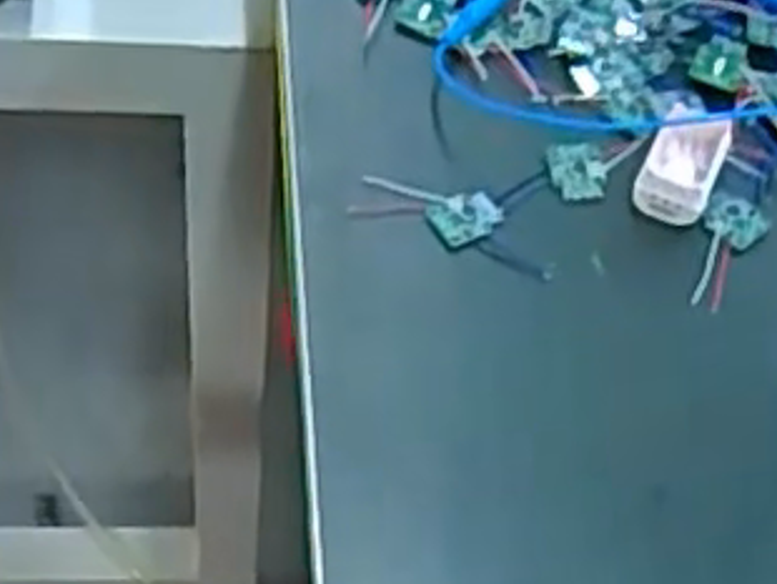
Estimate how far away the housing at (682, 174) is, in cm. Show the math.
Opposite edges: (713, 119), (670, 227)
Actual size ≈ 3.6 cm
Size in pixels = √((713 − 670)² + (227 − 119)²) = 116 px
Focal length ≈ 1490 px
Depth = focal length × actual size / size in pixels = 1490 × 3.6 / 116 = 46.2 cm
